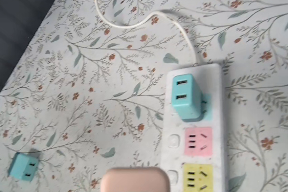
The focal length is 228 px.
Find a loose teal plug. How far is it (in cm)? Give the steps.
Position in the image: (24, 166)
Edge pixels: (12, 162), (35, 171)
Apparent size = sqrt((35 - 12)**2 + (171 - 162)**2) = 25 px
True size ~ 4.6 cm
Depth = focal length * true size / apparent size = 228 * 4.6 / 25 = 42.0 cm
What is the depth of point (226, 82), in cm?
32.2
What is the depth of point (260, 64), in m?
0.310
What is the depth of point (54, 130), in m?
0.455
